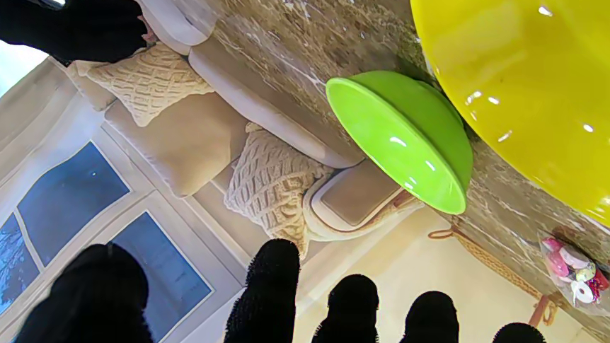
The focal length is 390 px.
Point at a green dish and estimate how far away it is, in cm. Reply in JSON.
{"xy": [400, 121], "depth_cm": 24.3}
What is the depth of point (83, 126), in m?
0.827
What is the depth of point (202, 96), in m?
0.797
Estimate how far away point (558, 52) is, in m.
0.147
